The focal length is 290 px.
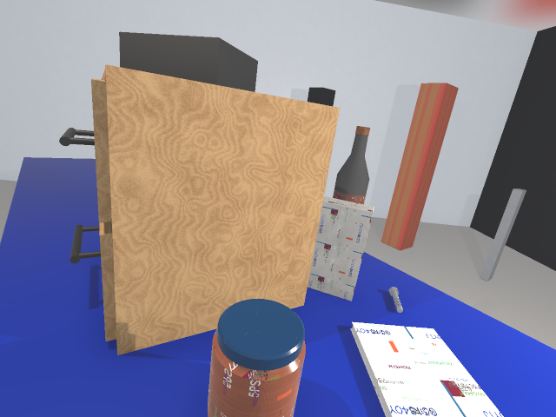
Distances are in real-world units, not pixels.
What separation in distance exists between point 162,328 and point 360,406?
25.0 centimetres

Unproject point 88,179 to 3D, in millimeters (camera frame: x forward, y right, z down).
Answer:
(1039, -682, -105)

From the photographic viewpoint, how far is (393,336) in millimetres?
423

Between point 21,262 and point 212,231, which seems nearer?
point 212,231

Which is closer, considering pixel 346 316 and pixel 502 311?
pixel 346 316

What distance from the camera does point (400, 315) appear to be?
495 mm

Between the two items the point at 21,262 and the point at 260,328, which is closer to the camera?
the point at 260,328

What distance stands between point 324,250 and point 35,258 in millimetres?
517

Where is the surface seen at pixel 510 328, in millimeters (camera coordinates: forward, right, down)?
(501, 402, 208)

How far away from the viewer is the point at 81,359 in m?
0.33

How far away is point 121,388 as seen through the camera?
0.31 meters

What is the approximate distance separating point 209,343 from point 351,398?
0.18 metres

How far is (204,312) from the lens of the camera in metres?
0.39

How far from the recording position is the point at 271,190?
382 millimetres

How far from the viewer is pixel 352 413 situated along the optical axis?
313mm

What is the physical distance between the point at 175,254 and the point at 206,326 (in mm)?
123

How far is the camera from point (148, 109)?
0.28 meters
